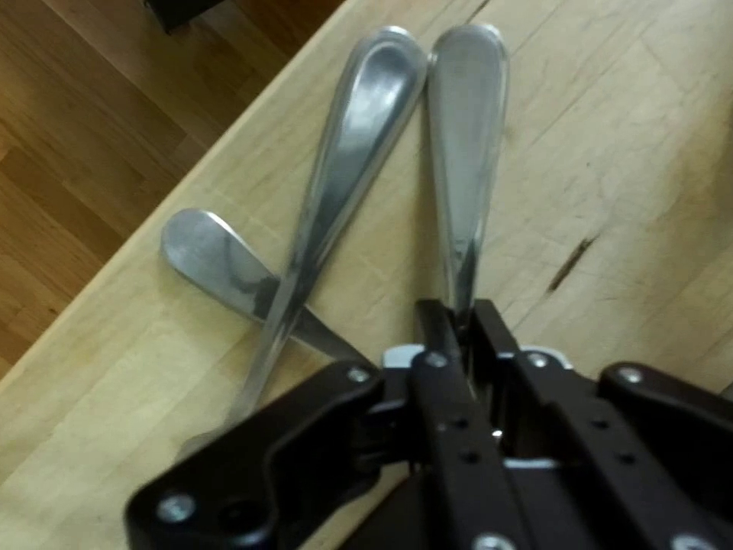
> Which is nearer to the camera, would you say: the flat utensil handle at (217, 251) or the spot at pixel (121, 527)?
spot at pixel (121, 527)
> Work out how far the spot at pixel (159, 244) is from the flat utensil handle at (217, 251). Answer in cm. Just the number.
1.8
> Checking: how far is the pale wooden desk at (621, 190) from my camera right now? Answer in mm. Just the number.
176
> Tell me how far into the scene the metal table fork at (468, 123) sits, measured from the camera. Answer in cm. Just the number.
16.3
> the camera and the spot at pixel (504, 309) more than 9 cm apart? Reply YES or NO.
YES
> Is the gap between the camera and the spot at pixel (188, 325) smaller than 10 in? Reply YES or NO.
YES
